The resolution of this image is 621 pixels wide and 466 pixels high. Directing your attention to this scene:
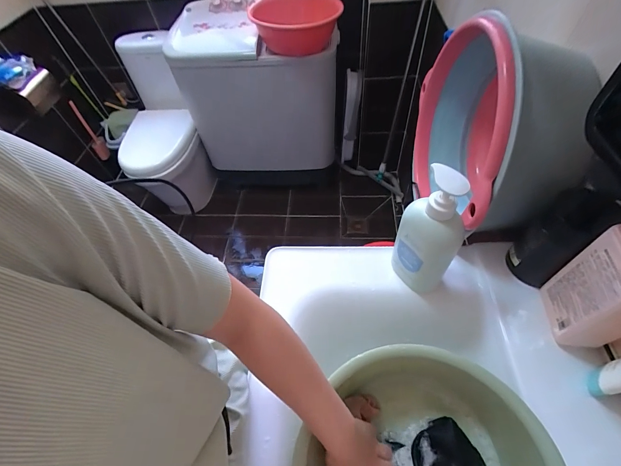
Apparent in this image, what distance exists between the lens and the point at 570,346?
0.43m

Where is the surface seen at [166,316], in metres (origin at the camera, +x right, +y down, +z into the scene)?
(-0.121, 0.070, 0.256)

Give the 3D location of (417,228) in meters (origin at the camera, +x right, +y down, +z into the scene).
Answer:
(0.150, -0.006, 0.427)

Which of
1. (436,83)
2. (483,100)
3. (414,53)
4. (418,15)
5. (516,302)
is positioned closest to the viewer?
(516,302)

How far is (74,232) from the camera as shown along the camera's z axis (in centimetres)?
17.7

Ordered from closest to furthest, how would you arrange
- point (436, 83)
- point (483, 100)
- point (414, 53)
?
point (483, 100), point (436, 83), point (414, 53)

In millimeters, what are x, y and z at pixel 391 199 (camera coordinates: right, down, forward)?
(482, -202, 1810)

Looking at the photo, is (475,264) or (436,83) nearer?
(475,264)

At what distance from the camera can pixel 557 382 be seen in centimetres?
43.2

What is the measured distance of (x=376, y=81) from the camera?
150.6 cm

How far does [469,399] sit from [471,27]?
57.6cm

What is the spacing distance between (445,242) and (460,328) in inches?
6.92

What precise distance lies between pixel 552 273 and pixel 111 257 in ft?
1.77

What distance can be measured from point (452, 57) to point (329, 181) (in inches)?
49.94

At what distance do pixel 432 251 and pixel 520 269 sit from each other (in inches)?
6.74

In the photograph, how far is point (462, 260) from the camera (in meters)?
0.53

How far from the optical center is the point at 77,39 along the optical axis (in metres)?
1.71

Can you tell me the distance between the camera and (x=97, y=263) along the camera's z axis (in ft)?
0.63

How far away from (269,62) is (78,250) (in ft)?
4.34

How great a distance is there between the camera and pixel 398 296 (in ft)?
1.70

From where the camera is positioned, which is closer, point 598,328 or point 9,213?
point 9,213

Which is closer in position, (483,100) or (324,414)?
(324,414)

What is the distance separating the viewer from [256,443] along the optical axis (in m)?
0.40
